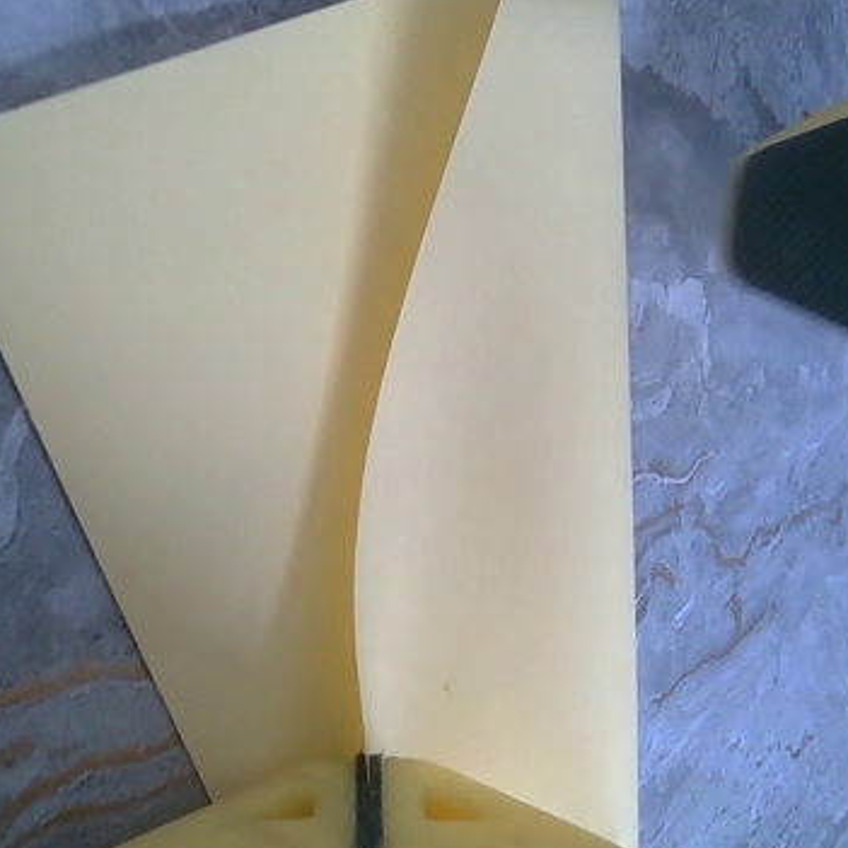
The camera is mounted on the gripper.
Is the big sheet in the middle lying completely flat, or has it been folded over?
It is folded over, with a loose flap curving up on top.

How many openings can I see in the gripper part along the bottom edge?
There are two openings, one on each side of the dark strip in the middle.

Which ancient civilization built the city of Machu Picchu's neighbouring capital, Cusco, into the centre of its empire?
The Inca made Cusco the centre of their empire.

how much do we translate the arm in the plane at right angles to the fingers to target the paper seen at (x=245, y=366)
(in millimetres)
11 mm left; 44 mm up

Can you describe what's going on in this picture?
A large pale yellow sheet that looks like paper, folded over on itself, lies on a bluish-grey, marble-patterned surface with brownish veins. A yellow gripper with a dark strip in its middle meets the sheet at the bottom. Part of a dark, textured object with a yellowish edge pokes in from the right.

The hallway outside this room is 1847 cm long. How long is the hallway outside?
1847 cm

